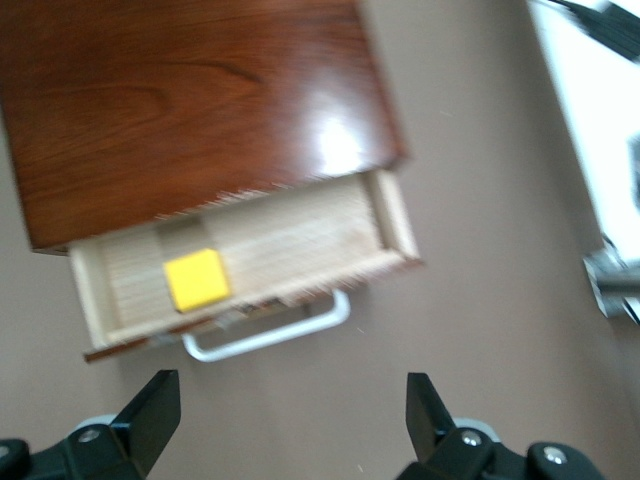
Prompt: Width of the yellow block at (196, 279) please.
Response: 2.1 inches

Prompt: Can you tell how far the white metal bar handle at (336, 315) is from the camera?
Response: 16.4 inches

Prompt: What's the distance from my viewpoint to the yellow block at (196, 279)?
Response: 14.8 inches

